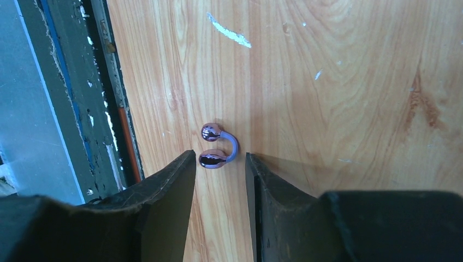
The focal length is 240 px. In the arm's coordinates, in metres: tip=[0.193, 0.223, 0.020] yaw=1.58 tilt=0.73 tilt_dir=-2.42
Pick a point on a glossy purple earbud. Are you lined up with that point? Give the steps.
Glossy purple earbud: pixel (214, 158)
Spot straight below the gripper: (224, 154)
Error right in the picture ≈ -0.005 m
Error up in the picture ≈ -0.003 m
Picture right, in the arm's axes = (cos(yaw), sin(yaw)) = (cos(1.58), sin(1.58)) = (-0.009, 1.000)
Picture up, in the arm's axes = (-sin(yaw), cos(yaw)) = (-1.000, -0.009)
Move = error right * picture right + error up * picture up = -0.005 * (-0.009, 1.000) + (-0.003) * (-1.000, -0.009) = (0.003, -0.005) m
New position = tip + move = (0.193, 0.223) + (0.003, -0.005) = (0.196, 0.218) m
Length of the move = sqrt(0.003^2 + (-0.005)^2) = 0.006 m
Lined up (within 0.02 m)? 0.006 < 0.02, so yes
